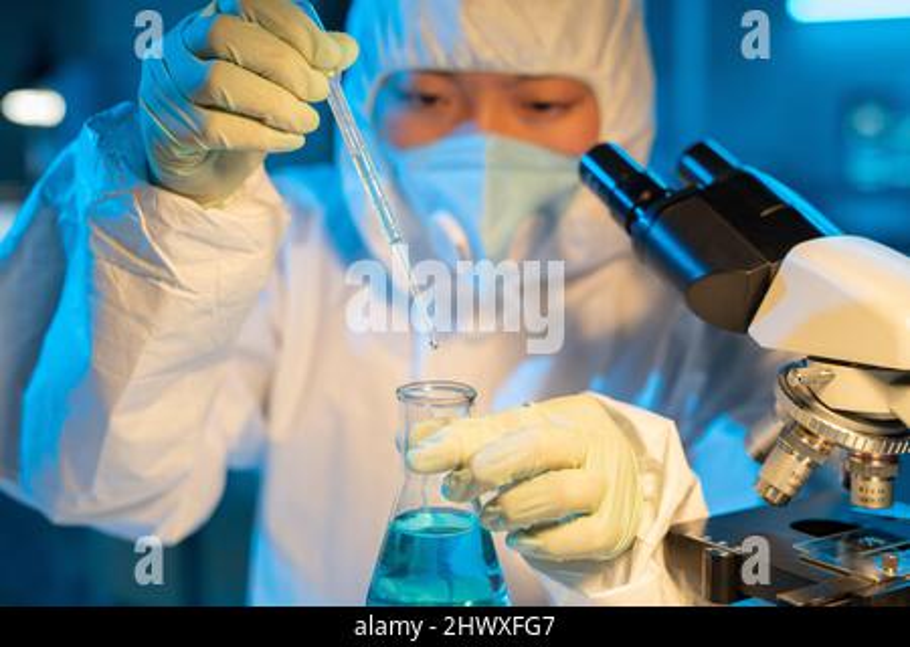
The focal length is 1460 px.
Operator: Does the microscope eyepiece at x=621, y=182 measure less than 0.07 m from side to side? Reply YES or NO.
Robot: YES
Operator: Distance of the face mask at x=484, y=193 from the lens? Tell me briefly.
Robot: It's 1.031 m away.
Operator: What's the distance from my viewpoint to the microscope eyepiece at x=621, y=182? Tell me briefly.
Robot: Around 0.889 m.
